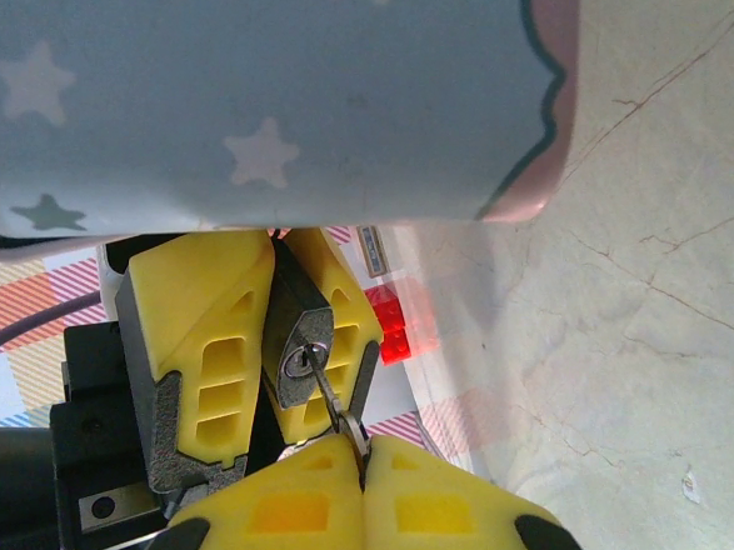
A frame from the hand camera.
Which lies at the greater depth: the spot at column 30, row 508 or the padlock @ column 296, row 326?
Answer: It's the spot at column 30, row 508.
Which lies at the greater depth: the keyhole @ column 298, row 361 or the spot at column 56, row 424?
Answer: It's the spot at column 56, row 424.
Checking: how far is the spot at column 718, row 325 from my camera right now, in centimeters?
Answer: 10 cm or so.
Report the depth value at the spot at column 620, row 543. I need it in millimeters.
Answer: The depth is 170 mm.
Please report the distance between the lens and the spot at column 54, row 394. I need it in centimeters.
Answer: About 66 cm.
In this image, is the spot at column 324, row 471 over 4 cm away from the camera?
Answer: yes
